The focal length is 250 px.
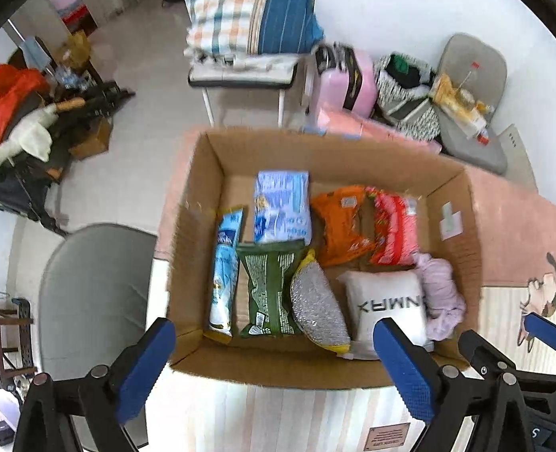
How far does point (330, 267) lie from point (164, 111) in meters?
1.381

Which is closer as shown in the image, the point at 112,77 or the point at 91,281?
the point at 91,281

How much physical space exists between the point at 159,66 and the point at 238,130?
176.2 centimetres

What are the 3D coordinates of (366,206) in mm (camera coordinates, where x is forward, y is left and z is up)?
(318, -119, 28)

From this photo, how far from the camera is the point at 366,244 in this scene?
0.286m

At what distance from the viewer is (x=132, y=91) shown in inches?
50.80

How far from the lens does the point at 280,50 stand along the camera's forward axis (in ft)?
2.332

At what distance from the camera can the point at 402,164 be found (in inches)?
10.36

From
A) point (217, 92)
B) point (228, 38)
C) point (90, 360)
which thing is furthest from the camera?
point (217, 92)

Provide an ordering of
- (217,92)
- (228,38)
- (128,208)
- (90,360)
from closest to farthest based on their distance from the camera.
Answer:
(90,360) < (228,38) < (128,208) < (217,92)

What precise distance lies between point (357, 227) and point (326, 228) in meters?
0.055

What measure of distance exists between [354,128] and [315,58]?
0.324 meters

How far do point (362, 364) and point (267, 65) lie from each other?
2.945ft

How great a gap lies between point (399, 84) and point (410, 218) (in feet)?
2.624

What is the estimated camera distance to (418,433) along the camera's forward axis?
0.752ft

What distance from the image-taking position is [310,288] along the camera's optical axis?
0.257 metres

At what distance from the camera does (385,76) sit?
29.59 inches

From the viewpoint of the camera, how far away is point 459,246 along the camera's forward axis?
0.796 ft

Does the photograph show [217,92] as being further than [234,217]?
Yes

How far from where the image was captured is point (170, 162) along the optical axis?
112.1 centimetres

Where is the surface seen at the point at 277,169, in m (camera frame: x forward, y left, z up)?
(0.307, 0.000, 0.071)

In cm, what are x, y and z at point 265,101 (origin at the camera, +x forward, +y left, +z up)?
(123.0, 6.6, 68.4)

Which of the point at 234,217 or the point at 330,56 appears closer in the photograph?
the point at 234,217
